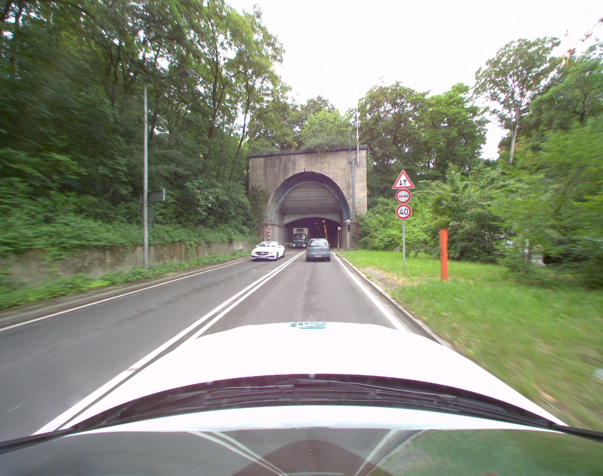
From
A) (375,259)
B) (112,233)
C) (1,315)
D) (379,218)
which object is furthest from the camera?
(379,218)

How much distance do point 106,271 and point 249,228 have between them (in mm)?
20880

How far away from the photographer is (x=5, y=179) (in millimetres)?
6883

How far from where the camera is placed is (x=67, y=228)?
7.08 metres

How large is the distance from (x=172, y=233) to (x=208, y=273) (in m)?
4.27

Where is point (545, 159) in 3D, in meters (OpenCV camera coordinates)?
(6.17, -1.97, 5.80)

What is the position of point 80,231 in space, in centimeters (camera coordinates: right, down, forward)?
(-775, -19, 777)

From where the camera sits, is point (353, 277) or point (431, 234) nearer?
point (353, 277)

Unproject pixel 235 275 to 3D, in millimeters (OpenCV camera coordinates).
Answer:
(-3062, 1660, 9872)

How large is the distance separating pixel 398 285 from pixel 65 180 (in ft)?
41.0

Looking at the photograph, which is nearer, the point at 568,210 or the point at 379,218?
the point at 568,210

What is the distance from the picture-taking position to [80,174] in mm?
9405

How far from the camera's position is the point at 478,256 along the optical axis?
11.8m

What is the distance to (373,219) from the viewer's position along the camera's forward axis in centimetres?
2707

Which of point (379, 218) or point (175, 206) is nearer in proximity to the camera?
point (175, 206)

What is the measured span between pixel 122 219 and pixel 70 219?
289cm

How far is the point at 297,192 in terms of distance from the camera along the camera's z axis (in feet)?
112

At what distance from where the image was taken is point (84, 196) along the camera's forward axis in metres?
9.73

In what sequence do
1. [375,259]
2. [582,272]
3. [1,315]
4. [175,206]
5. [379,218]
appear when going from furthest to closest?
[379,218]
[175,206]
[375,259]
[582,272]
[1,315]

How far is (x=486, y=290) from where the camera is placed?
4.78 meters

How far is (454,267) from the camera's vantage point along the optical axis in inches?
349

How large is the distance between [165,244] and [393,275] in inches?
431

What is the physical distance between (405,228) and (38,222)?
24.9 meters
